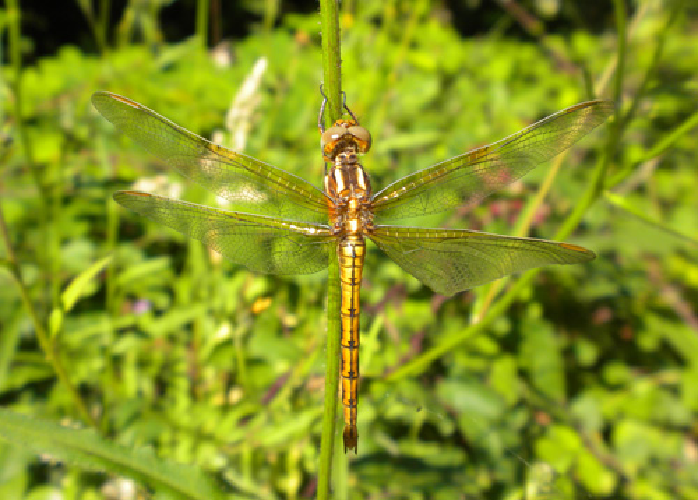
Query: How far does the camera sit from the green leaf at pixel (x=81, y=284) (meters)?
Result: 0.103 meters
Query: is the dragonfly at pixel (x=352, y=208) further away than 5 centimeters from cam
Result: yes
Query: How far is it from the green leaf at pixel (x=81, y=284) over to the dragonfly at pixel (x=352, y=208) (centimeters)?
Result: 3.8 centimeters
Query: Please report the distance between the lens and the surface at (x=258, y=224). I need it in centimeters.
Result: 9.9 centimeters
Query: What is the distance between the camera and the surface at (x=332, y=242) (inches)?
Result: 3.9 inches
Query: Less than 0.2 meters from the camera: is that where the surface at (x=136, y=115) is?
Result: yes
